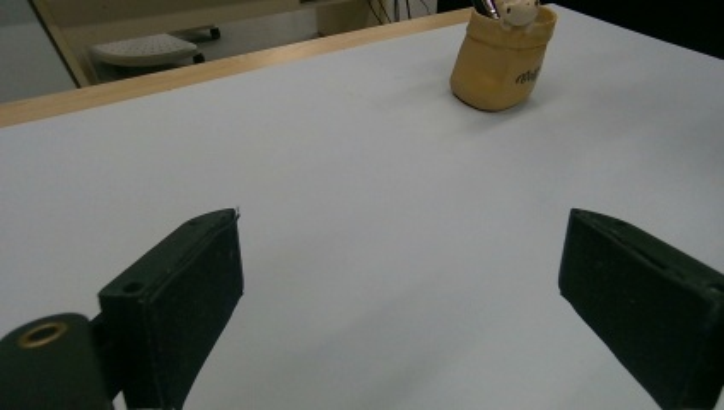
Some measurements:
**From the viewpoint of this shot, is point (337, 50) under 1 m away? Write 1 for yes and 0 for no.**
1

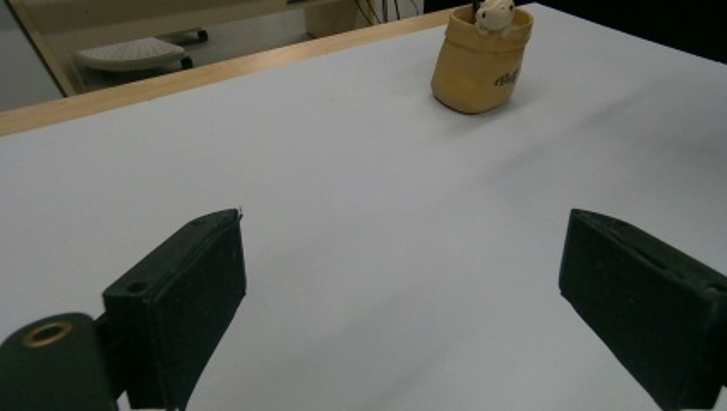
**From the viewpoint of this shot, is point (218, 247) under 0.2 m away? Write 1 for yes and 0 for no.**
1

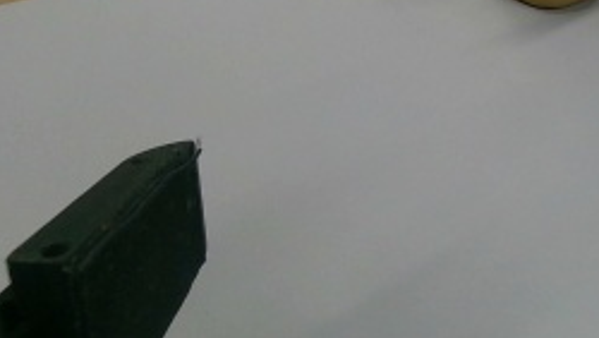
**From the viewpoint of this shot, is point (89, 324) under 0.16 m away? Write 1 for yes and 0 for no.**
1

